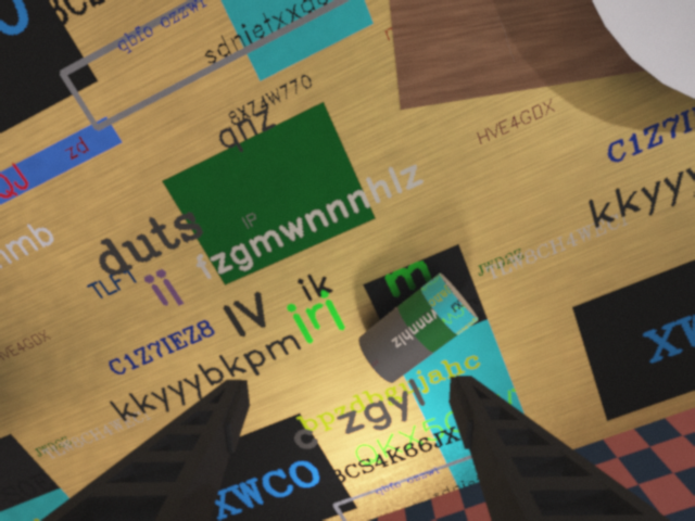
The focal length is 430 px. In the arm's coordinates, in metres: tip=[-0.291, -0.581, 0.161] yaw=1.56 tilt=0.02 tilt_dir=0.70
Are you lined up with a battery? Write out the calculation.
Battery: pixel (416, 329)
Going straight down, the gripper lands at: (345, 255)
Gap right in the image ≈ 0.037 m
Gap up in the image ≈ -0.033 m
Image right, in the arm's axes = (cos(yaw), sin(yaw)) = (cos(1.56), sin(1.56)) = (0.011, 1.000)
Image up, in the arm's axes = (-sin(yaw), cos(yaw)) = (-1.000, 0.011)
Move = gap right × image right + gap up × image up = 0.037 × (0.011, 1.000) + (-0.033) × (-1.000, 0.011) = (0.033, 0.037) m
Target = tip + move = (-0.291, -0.581) + (0.033, 0.037) = (-0.258, -0.544) m
Length of the move = √(0.033² + 0.037²) = 0.050 m
Lined up (within 0.02 m)? 0.050 ≥ 0.02, so no
